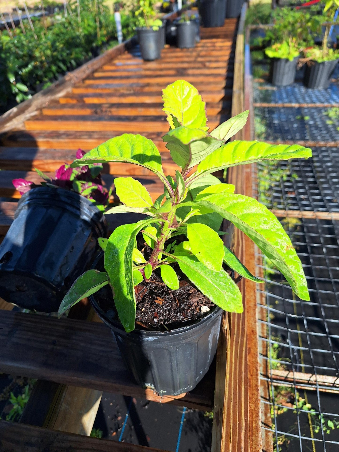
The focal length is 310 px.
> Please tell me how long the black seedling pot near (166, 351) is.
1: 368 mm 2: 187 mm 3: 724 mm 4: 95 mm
2
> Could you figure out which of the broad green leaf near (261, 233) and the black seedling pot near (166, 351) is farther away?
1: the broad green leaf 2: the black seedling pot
2
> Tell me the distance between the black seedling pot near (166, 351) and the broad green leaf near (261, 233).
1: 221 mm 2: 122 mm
1
